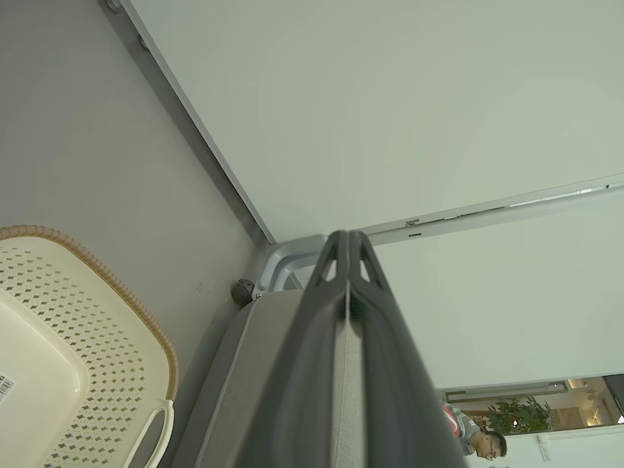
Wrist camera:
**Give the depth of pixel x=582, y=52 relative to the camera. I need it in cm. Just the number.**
52.5

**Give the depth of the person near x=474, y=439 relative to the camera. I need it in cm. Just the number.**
239.4

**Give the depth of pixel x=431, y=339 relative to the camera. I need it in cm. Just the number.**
118.6

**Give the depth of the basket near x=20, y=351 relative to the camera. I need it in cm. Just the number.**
42.5

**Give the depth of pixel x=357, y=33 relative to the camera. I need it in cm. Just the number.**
57.2

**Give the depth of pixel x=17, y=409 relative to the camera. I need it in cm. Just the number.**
40.8

